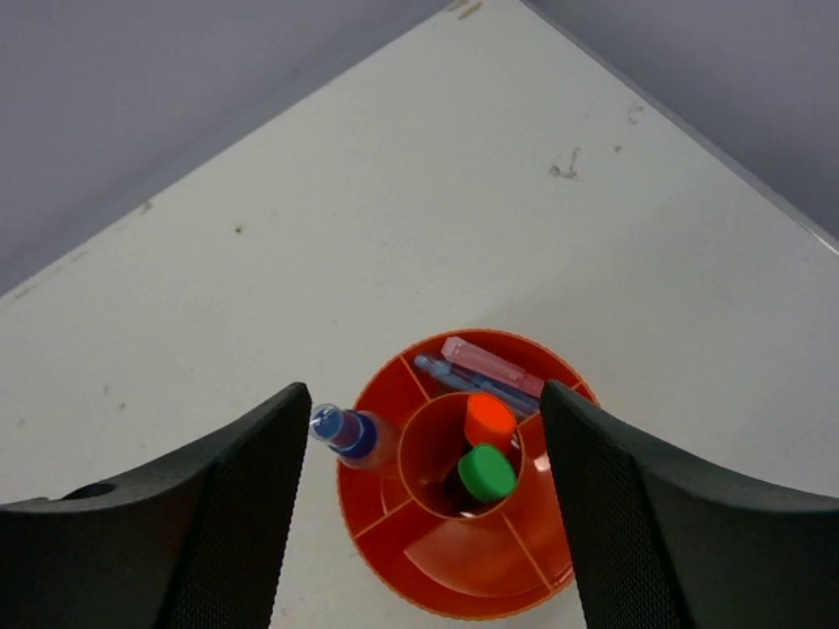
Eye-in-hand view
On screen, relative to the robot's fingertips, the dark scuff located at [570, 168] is higher.
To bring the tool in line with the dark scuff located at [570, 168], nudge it right.
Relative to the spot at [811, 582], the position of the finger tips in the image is higher.
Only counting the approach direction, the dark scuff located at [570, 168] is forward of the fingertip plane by 0.301m.
